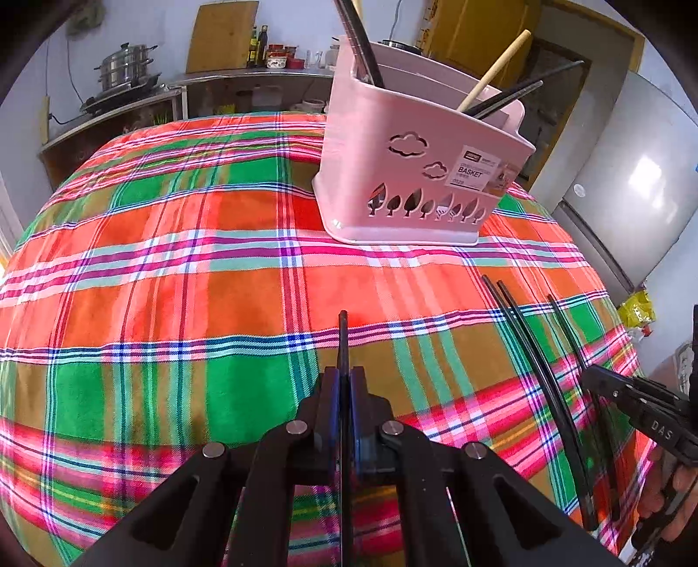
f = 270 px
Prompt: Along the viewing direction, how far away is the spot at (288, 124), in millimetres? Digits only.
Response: 341

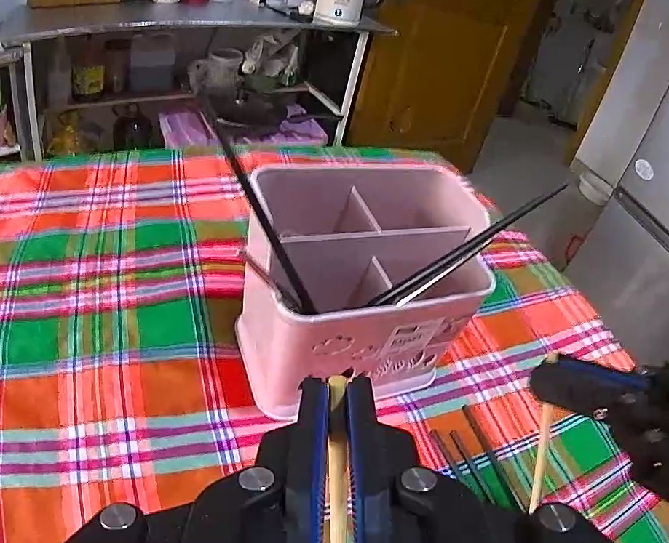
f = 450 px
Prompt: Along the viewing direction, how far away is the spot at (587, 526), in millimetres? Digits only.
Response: 60

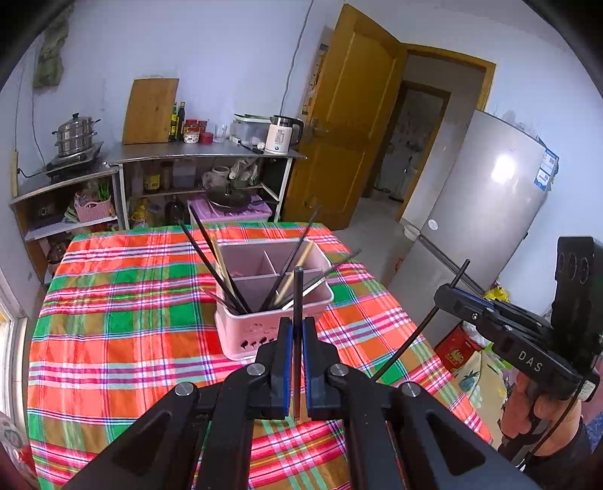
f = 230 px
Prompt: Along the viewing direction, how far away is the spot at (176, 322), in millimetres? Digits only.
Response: 322

